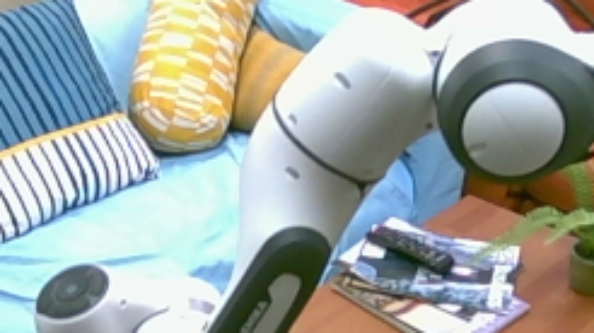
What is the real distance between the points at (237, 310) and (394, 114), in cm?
20.1
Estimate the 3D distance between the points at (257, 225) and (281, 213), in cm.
2.4
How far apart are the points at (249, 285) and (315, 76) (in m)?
0.174
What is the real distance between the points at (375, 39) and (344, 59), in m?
0.028
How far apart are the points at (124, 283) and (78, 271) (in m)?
0.044
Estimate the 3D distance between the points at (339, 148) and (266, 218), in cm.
8.2
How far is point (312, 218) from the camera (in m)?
0.773
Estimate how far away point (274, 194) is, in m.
0.770
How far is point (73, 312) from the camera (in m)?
0.849
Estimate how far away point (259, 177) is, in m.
0.779
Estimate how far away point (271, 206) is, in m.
0.771
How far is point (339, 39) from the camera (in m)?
0.733
